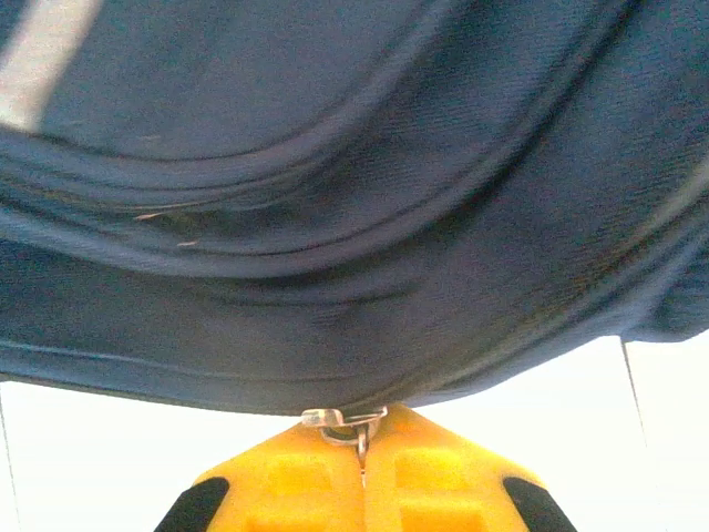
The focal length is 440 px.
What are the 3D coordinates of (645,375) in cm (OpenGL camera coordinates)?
(9.0, -3.2, -13.4)

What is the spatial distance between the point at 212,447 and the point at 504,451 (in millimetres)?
92

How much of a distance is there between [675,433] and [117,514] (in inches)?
6.92

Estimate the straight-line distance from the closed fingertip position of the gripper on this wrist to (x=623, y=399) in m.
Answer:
0.09

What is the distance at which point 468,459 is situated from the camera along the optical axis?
68 mm

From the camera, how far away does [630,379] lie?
0.441 ft

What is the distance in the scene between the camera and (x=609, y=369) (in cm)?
13.5

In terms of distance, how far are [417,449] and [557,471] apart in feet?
0.29

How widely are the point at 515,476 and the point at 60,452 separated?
0.472 feet

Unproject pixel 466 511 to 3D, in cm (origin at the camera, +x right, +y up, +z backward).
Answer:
(1.5, -3.1, -5.7)

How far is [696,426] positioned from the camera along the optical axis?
132mm

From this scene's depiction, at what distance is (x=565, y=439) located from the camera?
13.4 cm

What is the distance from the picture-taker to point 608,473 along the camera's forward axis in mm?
133

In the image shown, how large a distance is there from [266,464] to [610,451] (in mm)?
116

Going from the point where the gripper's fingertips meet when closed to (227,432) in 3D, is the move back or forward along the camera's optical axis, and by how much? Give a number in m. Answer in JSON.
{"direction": "forward", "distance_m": 0.045}

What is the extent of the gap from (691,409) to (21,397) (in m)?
0.21

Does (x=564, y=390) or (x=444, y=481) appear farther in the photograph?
(x=564, y=390)

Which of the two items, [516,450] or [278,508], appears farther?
[516,450]

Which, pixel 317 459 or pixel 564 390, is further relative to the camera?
pixel 564 390

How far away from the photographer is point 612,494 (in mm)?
132

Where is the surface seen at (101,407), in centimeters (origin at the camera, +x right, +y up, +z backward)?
(-8.2, -4.4, -14.0)

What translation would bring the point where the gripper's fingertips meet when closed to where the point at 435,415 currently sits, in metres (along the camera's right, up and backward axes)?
(0.023, -0.011, -0.043)

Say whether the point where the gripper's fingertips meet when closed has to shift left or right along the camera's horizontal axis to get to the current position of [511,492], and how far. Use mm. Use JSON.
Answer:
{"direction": "right", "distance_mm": 19}

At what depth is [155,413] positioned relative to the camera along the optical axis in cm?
13.9

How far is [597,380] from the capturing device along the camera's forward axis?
0.14 metres
